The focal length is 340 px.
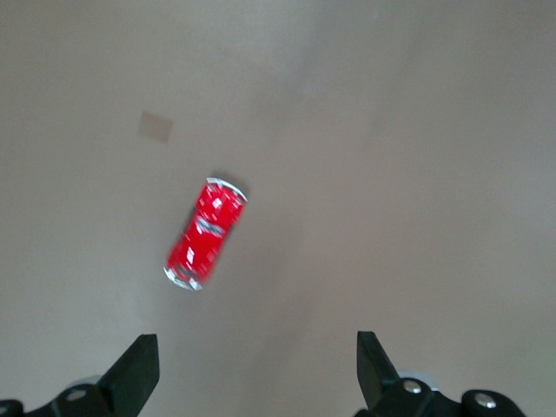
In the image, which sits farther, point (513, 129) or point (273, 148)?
point (513, 129)

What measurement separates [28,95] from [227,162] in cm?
18.8

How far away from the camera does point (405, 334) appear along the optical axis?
1.350 feet

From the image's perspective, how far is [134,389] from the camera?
12.5 centimetres

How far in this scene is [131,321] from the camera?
0.361 m

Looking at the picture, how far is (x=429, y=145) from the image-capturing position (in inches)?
14.41

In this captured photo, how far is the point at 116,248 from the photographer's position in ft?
1.126

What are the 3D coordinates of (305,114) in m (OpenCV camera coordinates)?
(0.025, -0.099, 0.341)

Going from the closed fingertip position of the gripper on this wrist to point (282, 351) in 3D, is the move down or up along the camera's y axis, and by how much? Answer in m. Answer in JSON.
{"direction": "down", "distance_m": 0.101}

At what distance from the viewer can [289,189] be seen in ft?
1.166

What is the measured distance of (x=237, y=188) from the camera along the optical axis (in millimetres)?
348

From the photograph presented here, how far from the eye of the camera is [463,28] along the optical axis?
34.5 centimetres

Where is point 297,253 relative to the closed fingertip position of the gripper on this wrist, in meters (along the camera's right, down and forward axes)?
(0.029, -0.017, 0.207)

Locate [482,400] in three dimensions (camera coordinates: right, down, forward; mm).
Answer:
(57, 53, 94)

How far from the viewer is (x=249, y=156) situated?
34.3cm

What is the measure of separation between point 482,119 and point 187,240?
34.3cm

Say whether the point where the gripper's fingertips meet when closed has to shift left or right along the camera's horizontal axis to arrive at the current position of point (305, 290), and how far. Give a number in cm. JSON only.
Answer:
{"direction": "right", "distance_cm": 3.8}

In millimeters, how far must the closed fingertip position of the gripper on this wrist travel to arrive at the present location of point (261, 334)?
235

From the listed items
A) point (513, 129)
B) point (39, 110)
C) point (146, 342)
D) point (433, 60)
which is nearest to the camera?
point (146, 342)

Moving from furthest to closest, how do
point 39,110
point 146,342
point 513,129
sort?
point 513,129 → point 39,110 → point 146,342

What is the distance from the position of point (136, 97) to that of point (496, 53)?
37.3cm

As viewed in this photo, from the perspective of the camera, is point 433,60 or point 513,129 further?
point 513,129

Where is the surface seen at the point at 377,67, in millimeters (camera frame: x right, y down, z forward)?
(99, -148, 341)

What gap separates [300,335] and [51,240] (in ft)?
0.927

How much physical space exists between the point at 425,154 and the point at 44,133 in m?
0.383

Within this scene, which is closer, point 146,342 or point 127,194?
point 146,342

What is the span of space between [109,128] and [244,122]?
0.129 m
